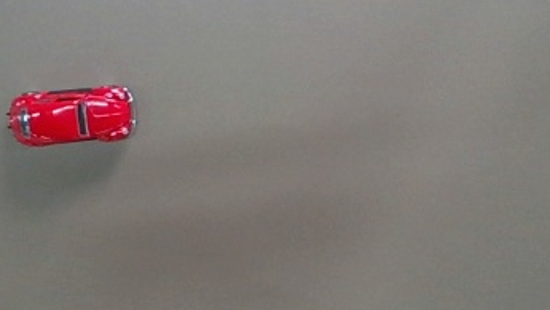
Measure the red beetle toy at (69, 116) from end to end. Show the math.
Physical size: about 10.3 cm
Edge pixels: (8, 120), (132, 112)
Size in the image = sqrt((132 - 8)^2 + (120 - 112)^2) = 124 px
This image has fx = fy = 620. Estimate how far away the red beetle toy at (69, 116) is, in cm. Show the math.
Distance from the camera = focal length * physical size / size in the image = 620 * 10.3 / 124 = 51.5 cm
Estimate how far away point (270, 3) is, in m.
0.55
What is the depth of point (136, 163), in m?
0.57
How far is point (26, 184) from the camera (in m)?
0.57
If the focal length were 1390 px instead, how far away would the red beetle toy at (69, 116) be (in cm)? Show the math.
Distance from the camera = focal length * physical size / size in the image = 1390 * 10.3 / 124 = 115.5 cm
